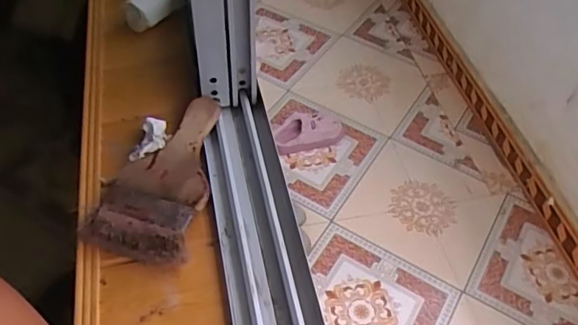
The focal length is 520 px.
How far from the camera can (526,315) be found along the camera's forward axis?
4.568 ft

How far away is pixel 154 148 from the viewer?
52.3 centimetres

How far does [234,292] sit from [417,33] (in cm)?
189.5

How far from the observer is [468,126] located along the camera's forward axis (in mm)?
1820

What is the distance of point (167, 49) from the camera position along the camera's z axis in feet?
2.225

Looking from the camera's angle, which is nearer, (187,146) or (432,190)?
(187,146)

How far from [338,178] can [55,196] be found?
90.7 cm

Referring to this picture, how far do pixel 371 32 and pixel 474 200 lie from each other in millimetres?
898

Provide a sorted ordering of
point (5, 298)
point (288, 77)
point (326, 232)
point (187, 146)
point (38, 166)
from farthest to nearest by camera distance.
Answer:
1. point (288, 77)
2. point (38, 166)
3. point (326, 232)
4. point (187, 146)
5. point (5, 298)

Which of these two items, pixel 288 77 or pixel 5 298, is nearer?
pixel 5 298

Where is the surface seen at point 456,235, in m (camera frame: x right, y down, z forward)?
(0.499, 0.216, 1.553)

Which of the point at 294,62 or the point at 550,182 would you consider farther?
the point at 294,62

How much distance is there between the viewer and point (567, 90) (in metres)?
1.457

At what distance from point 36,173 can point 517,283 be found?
4.951 ft

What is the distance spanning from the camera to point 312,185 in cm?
166.3

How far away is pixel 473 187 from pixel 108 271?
1.399 metres

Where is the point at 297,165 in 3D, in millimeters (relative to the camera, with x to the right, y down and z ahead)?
(28, 11, 1708)

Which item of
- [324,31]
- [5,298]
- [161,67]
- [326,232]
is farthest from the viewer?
[324,31]

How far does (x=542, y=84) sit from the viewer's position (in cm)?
156.0

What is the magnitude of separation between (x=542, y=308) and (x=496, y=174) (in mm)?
462

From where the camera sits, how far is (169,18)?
718 millimetres

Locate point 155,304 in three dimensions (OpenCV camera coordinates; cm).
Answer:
(-11.3, 12.0, 44.3)

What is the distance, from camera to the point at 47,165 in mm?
1695
